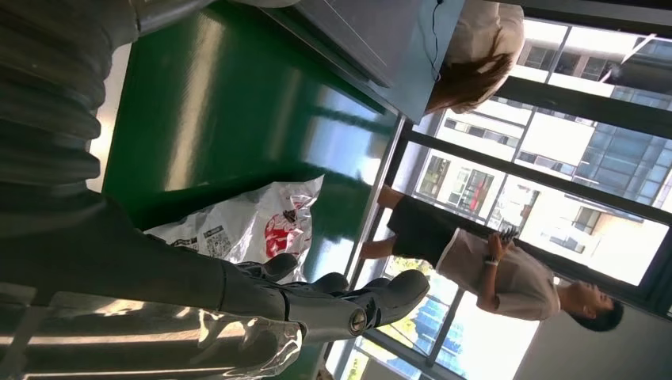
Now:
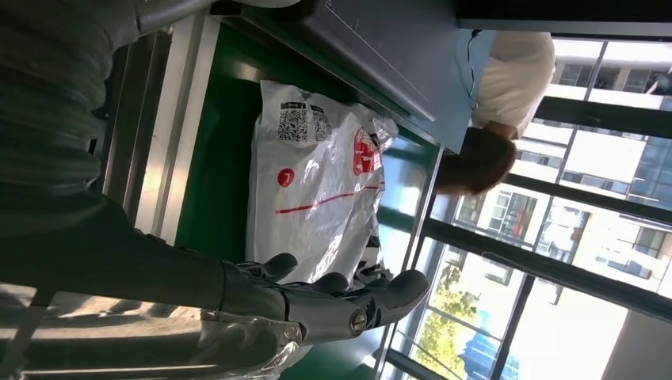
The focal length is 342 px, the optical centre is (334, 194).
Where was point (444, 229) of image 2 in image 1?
[404, 200]
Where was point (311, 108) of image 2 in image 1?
moved
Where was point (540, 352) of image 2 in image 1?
[483, 317]
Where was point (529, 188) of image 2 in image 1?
[487, 165]
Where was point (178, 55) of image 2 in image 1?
out of view
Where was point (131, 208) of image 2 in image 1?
hidden
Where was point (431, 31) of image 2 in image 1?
out of view
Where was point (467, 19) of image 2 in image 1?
out of view
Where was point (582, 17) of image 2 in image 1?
out of view
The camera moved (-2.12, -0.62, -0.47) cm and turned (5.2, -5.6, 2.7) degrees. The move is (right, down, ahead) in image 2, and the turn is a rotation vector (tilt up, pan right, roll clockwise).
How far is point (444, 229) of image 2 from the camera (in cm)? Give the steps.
In image 1: (404, 200)
Lens distortion: small
Without the rotation = (404, 200) rotated by (-5.2, 5.6, -2.7) degrees = (441, 228)
Shift in x = 441 - 444 = -3 px, too small to triangulate
Estimated depth ≈ 324.0 cm
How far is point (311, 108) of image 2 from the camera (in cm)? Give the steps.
In image 1: it moved, so can't triangulate
Estimated depth ≈ 37.8 cm
